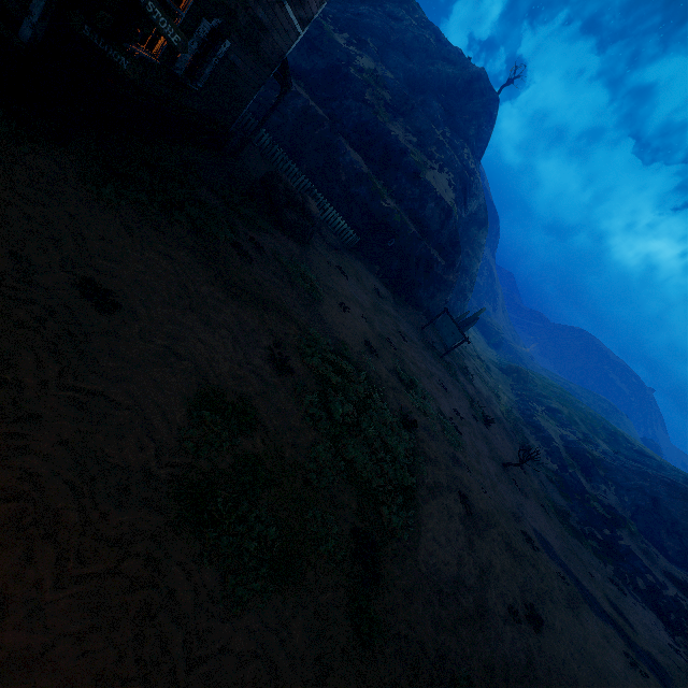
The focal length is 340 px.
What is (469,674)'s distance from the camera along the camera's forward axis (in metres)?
6.03

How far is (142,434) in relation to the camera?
422 centimetres

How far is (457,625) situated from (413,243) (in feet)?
71.9

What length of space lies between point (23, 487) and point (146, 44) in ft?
29.7

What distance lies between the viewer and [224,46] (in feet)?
30.0

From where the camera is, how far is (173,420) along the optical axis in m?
4.68

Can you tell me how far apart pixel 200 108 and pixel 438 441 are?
1331 centimetres

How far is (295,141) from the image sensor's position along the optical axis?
21.5m

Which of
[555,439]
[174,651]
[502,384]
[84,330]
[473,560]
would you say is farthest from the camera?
[502,384]

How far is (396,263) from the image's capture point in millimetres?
23594

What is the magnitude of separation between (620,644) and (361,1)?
178 ft

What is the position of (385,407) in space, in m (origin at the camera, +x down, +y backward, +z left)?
(1.89, -10.16, -1.22)

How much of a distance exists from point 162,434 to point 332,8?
4362cm

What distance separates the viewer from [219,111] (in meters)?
11.5

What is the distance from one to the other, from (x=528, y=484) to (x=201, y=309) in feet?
65.1

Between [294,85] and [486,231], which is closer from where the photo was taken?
[294,85]

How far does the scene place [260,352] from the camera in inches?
289

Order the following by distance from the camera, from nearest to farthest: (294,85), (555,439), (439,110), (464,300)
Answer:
(294,85), (555,439), (439,110), (464,300)

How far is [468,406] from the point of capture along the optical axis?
19.7 metres

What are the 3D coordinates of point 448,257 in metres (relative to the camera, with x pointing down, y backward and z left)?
(-7.15, -28.42, -8.66)

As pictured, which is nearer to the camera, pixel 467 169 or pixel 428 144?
pixel 428 144

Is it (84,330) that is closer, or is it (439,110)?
(84,330)

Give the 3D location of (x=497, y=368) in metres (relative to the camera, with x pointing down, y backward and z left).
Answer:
(3.56, -50.56, -22.52)
